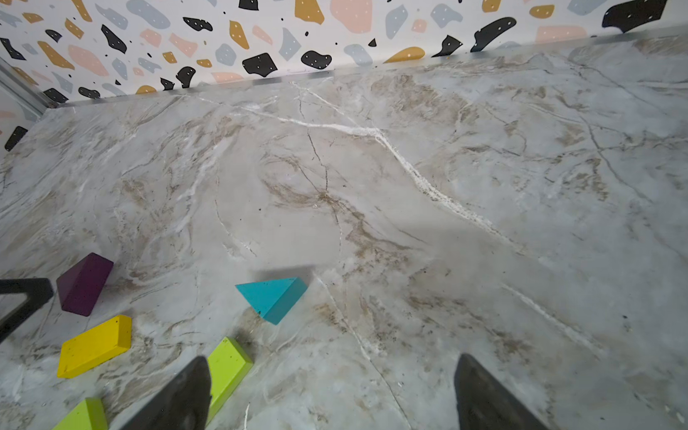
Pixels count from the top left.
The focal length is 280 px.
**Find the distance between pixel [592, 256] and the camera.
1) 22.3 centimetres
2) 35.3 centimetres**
1)

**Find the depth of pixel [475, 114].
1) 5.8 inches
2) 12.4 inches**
2)

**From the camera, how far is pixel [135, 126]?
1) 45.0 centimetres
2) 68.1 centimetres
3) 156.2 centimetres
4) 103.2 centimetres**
1)

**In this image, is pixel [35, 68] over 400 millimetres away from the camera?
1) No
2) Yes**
2)

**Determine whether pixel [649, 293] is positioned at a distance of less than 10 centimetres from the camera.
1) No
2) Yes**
1)

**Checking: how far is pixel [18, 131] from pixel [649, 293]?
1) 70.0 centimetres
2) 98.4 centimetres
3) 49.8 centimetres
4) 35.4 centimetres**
2)

